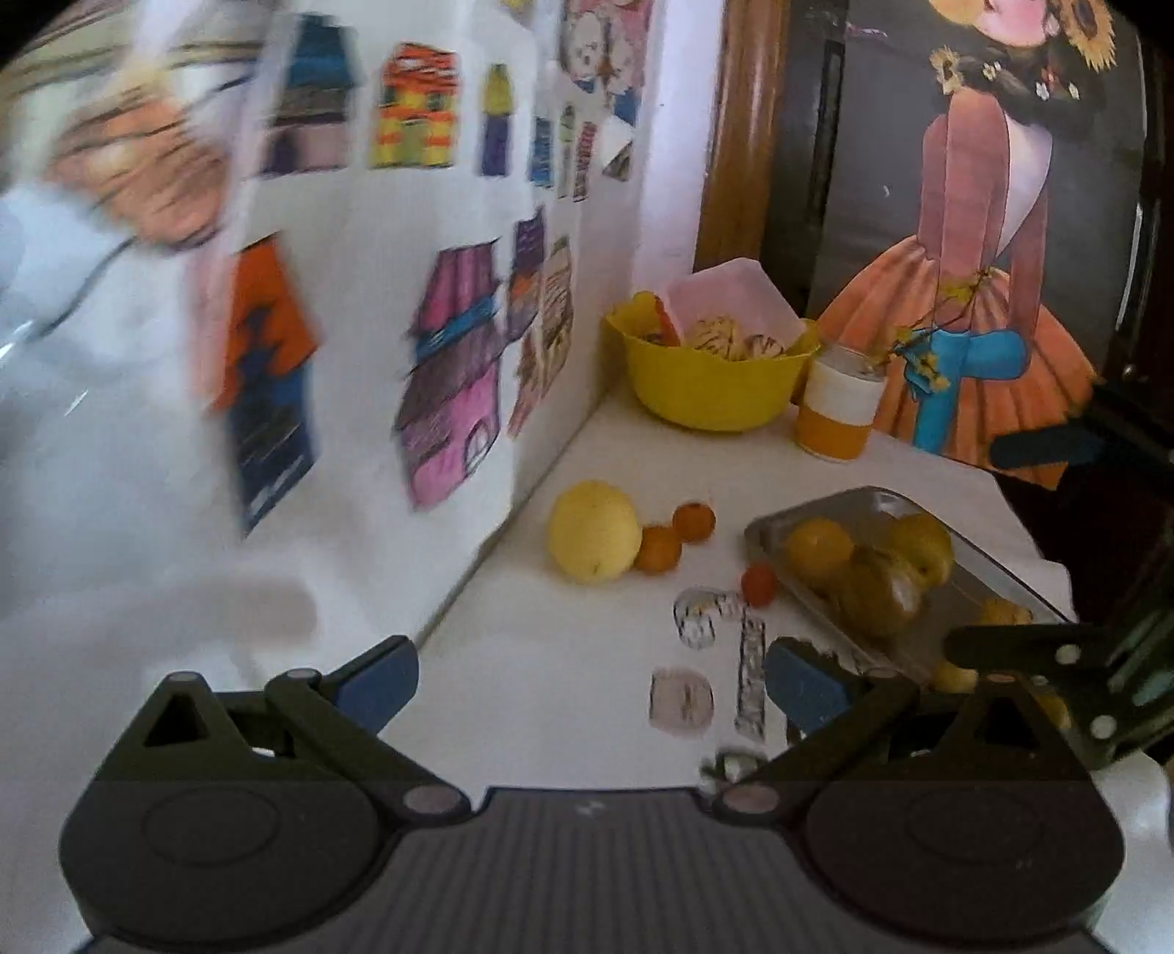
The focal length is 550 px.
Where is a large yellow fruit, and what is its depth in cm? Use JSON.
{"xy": [593, 528], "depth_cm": 29.7}
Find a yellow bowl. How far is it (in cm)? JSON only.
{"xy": [690, 389], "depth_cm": 47.1}
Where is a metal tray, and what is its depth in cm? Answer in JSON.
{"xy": [866, 508], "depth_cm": 42.5}
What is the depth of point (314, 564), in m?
0.163
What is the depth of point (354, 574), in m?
0.183
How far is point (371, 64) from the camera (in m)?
0.110
